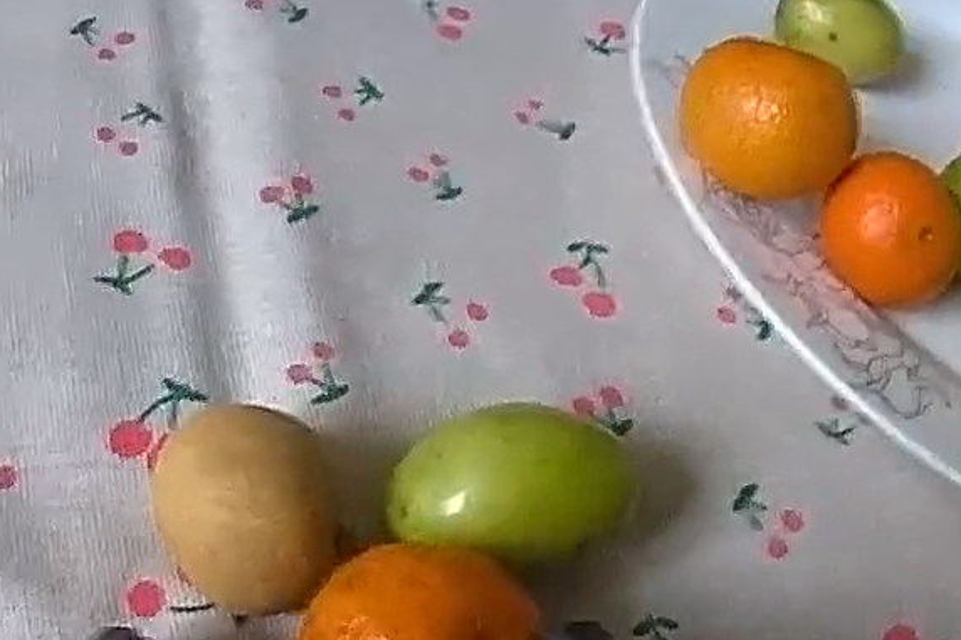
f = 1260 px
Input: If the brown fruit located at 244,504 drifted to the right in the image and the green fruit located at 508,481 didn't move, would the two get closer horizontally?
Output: yes
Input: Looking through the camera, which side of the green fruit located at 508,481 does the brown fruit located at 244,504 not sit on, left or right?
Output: right
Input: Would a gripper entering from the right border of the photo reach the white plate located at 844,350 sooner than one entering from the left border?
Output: yes
